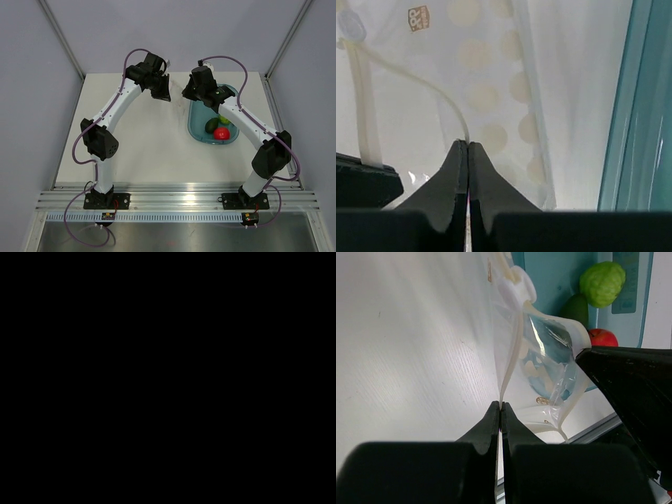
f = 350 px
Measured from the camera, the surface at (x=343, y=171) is 16 centimeters away.
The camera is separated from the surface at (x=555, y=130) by 38 centimeters.
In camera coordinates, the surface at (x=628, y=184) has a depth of 36 centimeters.
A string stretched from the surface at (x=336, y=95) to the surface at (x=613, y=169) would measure 42 centimeters.
